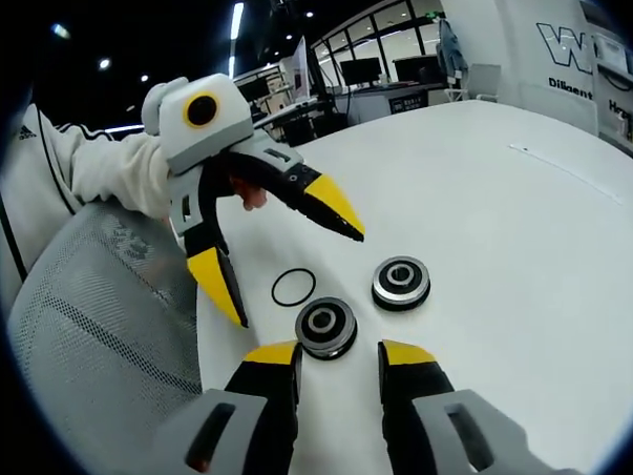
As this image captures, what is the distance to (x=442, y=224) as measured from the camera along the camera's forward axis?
19.5cm

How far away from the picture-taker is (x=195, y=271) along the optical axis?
0.114m

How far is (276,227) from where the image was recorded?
0.288 meters

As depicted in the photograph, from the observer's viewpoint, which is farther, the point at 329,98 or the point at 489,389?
the point at 329,98

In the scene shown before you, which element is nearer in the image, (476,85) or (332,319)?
(332,319)

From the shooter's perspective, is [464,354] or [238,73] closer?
[464,354]

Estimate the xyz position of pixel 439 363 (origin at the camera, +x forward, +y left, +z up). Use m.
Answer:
(0.106, -0.074, -0.078)

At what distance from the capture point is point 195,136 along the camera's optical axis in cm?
13.5

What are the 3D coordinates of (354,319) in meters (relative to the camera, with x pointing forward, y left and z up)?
(0.137, -0.024, -0.054)

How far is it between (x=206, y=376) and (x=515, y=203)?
360 mm

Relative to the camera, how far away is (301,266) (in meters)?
0.215

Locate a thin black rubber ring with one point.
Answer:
(293, 287)

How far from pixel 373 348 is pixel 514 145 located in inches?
18.01

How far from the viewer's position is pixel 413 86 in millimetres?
1677

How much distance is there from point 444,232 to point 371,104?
223.3cm

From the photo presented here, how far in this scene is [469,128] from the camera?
1.289 feet

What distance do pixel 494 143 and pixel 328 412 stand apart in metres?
0.491

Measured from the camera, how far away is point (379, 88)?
6.119ft
